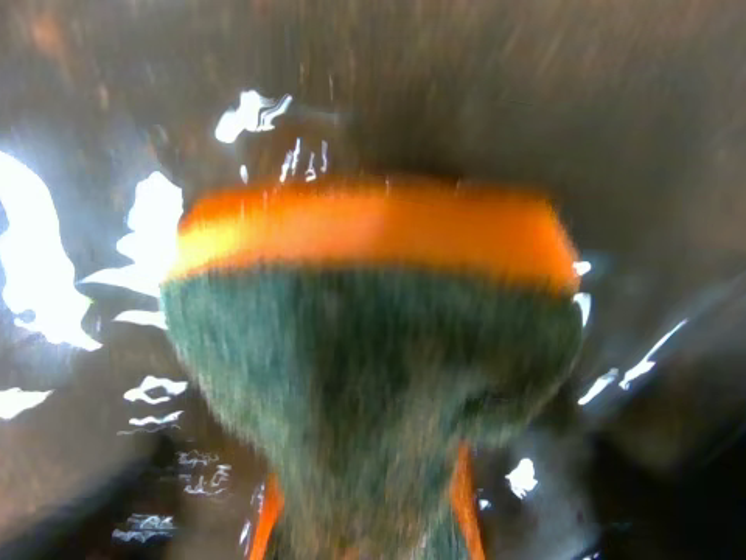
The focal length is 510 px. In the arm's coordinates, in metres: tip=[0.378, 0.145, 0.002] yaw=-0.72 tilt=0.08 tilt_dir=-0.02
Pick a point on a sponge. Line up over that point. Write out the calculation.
Sponge: pixel (375, 316)
Where the gripper would land: (377, 430)
Offset right in the image: about -0.002 m
Offset up in the image: about 0.041 m
Image right, in the arm's axes = (cos(yaw), sin(yaw)) = (cos(-0.72), sin(-0.72)) = (0.752, -0.659)
Image up, in the arm's axes = (-sin(yaw), cos(yaw)) = (0.659, 0.752)
Move = offset right * image right + offset up * image up = -0.002 * (0.752, -0.659) + 0.041 * (0.659, 0.752) = (0.026, 0.032) m
Target = tip + move = (0.378, 0.145) + (0.026, 0.032) = (0.404, 0.177) m
Length of the move = sqrt(0.026^2 + 0.032^2) = 0.041 m
Lined up before moving (within 0.02 m)? 0.041 >= 0.02, so no
